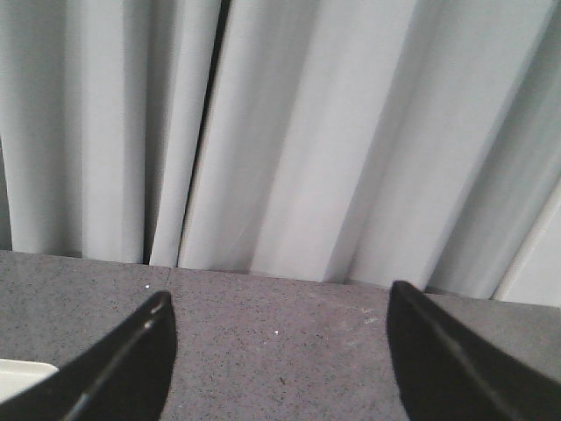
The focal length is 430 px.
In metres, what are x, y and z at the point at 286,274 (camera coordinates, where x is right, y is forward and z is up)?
(0.014, 0.722, -0.123)

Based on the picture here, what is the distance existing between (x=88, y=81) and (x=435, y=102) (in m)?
0.454

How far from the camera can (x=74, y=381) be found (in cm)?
7.2

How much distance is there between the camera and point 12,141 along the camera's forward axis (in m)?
0.552

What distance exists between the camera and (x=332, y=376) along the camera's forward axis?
55.1 centimetres

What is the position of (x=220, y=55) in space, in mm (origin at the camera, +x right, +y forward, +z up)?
(-71, 535, 179)

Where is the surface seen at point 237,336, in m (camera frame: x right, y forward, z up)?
(-0.054, 0.577, -0.181)

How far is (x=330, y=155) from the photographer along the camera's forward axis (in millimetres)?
610

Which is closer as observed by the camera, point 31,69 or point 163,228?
point 31,69

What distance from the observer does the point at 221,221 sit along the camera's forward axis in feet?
2.121

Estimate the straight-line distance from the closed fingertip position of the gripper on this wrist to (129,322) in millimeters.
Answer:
42

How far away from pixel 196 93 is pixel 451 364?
1.666ft

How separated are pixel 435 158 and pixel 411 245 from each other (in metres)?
0.149

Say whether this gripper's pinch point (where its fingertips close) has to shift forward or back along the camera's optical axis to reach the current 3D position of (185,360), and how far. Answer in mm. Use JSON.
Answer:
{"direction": "forward", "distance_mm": 415}

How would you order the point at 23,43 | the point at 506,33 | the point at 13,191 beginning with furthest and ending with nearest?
the point at 13,191 > the point at 506,33 > the point at 23,43

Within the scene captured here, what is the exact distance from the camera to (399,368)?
0.105 metres

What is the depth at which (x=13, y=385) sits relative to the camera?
0.457 metres

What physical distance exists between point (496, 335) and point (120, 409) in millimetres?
717

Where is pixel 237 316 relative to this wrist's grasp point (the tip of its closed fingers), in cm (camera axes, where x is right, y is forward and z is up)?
(-5.9, 49.1, -13.1)

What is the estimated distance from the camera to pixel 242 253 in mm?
710

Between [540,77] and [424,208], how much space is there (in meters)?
0.234

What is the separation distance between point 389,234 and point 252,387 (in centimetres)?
32.8

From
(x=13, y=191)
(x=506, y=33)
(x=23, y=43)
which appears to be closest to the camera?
(x=23, y=43)

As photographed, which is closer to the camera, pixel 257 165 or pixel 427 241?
pixel 257 165

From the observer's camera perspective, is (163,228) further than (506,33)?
Yes

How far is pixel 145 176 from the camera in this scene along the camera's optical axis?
607mm

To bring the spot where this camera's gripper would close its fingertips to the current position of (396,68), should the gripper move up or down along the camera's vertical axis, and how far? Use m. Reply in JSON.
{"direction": "up", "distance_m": 0.194}
